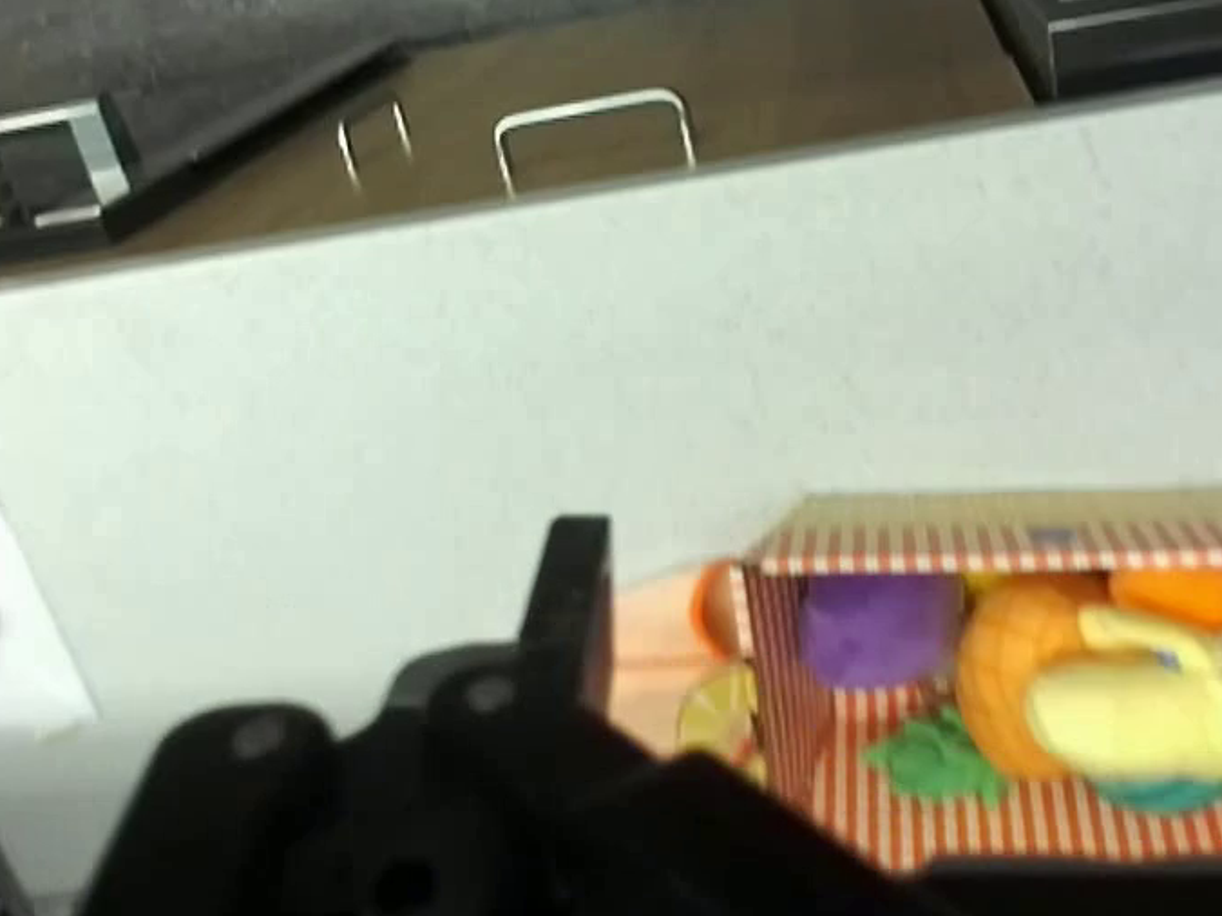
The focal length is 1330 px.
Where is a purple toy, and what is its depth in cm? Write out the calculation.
Position in the image: (878, 627)
Endpoints: (797, 632), (956, 632)
Apparent size = 956 - 797 = 159 px
Actual size ≈ 7.3 cm
Distance from the camera = focal length * actual size / apparent size = 1330 * 7.3 / 159 = 61.1 cm
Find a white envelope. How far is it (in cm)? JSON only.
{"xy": [15, 643], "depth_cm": 78.5}
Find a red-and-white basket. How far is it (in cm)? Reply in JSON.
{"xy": [1047, 516], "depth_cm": 62.3}
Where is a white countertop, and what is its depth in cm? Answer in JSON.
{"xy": [359, 375], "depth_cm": 68.0}
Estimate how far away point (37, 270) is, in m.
0.70
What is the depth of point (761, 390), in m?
0.65
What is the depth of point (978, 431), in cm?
64.5
